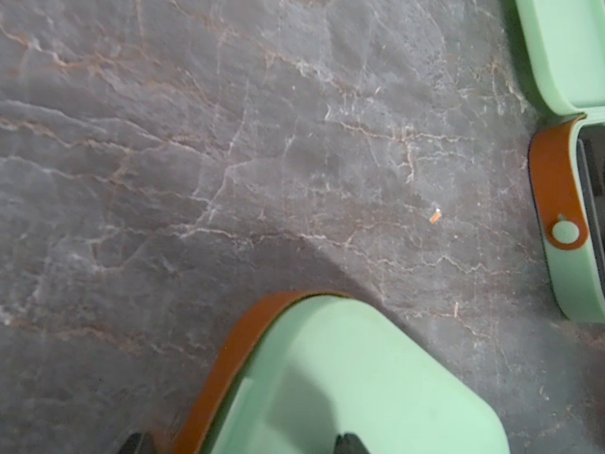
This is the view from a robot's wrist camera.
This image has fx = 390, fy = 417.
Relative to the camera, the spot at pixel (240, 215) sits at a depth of 12 cm.
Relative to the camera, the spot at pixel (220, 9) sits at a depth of 12 cm.
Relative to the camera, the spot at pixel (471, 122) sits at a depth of 21 cm.
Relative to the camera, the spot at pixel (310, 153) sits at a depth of 14 cm.
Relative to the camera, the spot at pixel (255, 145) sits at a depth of 13 cm.
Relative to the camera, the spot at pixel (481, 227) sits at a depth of 20 cm.
